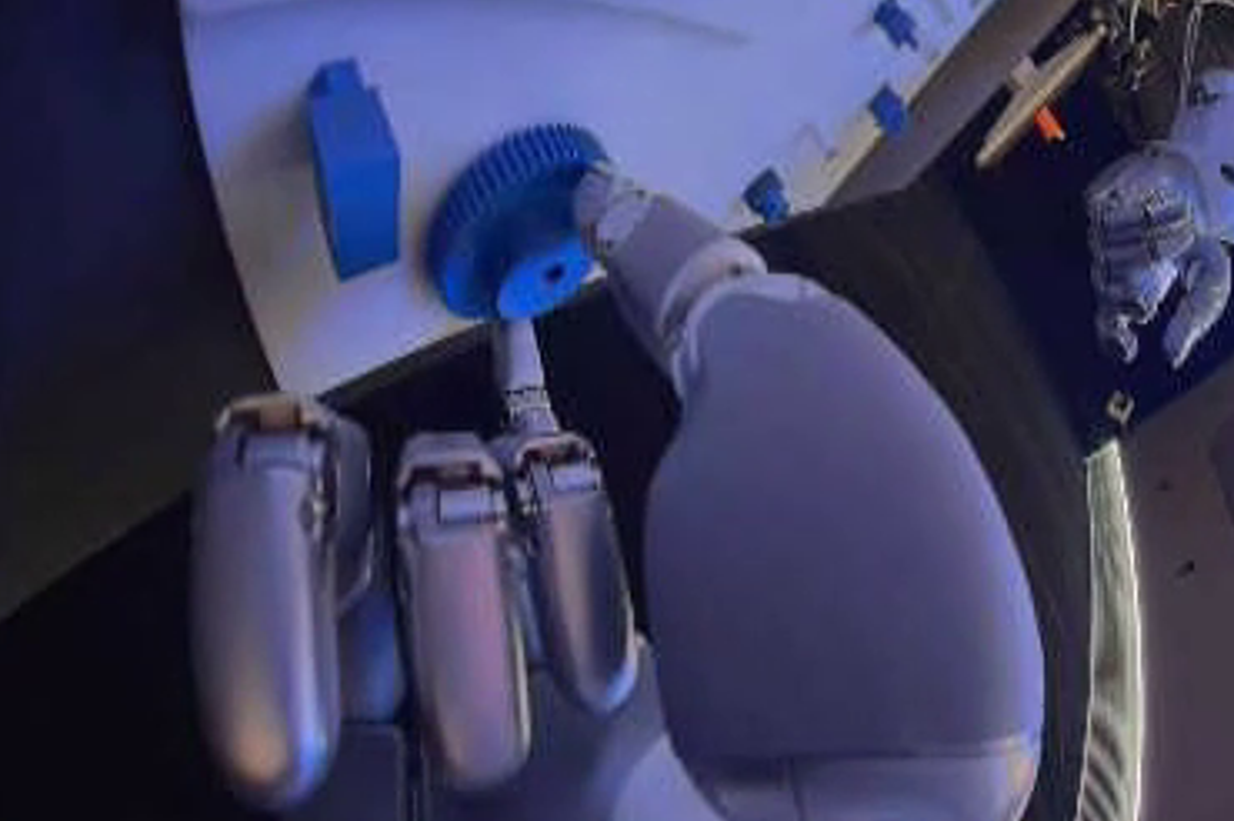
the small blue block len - 0.03 m
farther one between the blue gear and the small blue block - the blue gear
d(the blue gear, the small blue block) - 0.06 m
